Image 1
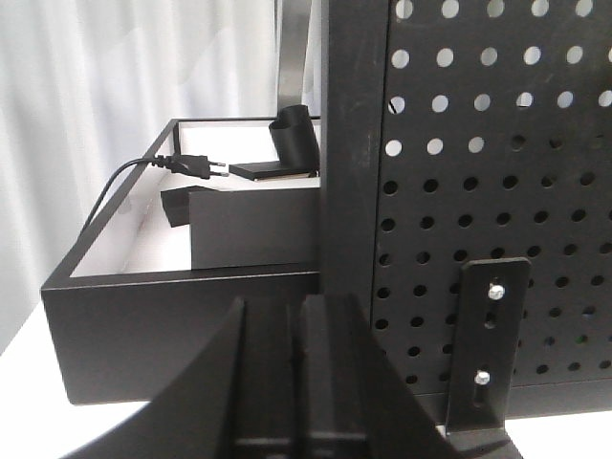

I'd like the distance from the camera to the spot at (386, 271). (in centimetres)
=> 19.3 cm
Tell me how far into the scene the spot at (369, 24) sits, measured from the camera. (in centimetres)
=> 15.7 cm
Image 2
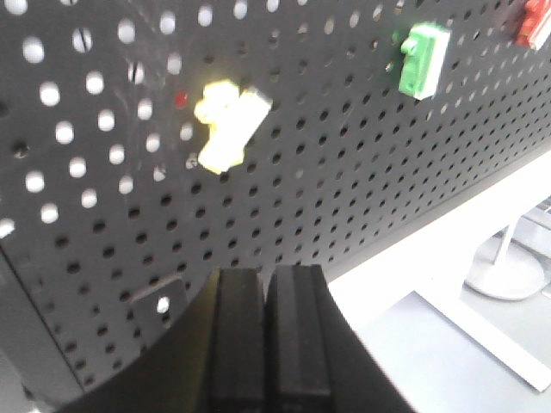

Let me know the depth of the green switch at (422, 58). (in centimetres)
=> 23.3 cm
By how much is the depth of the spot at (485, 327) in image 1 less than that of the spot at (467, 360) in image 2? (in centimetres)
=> 109.1 cm
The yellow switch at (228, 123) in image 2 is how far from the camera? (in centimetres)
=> 18.5 cm
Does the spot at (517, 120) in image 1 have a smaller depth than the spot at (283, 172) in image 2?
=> Yes
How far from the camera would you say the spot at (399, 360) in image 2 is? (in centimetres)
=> 118.8 cm
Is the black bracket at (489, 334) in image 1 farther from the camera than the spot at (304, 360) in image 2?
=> Yes
